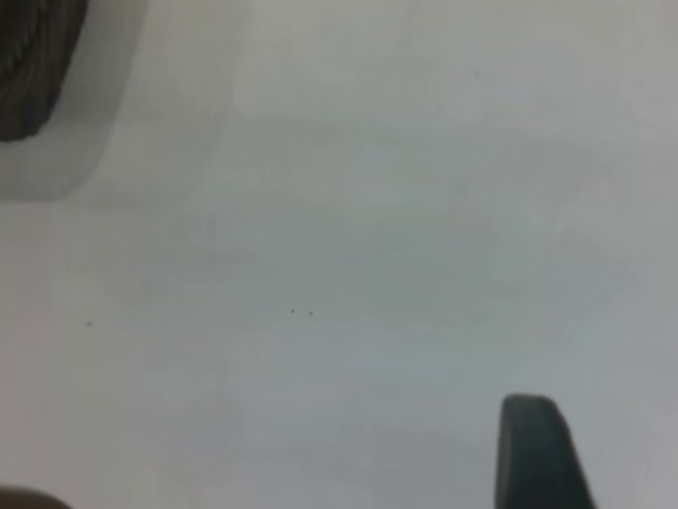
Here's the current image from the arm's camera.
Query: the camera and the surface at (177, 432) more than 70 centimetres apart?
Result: No
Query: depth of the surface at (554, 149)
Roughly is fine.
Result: About 50 centimetres
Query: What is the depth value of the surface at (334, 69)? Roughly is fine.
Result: About 52 centimetres
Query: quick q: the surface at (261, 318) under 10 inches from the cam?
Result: No
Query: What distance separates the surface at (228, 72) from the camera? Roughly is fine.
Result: About 52 centimetres
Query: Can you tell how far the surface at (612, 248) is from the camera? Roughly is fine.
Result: About 47 centimetres
